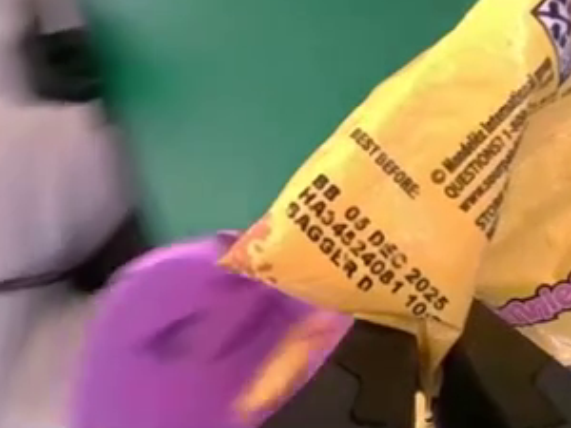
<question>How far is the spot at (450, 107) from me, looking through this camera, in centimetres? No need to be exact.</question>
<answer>8 cm.</answer>
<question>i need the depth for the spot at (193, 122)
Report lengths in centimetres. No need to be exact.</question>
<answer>40 cm.</answer>
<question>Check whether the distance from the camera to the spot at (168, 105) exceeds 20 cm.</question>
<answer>Yes.</answer>
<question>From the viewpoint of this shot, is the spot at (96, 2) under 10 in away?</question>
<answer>No.</answer>
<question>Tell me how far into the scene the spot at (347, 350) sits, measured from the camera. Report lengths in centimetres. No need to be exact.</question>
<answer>8 cm.</answer>
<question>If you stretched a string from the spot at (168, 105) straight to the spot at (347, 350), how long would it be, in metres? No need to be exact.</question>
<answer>0.36 m.</answer>
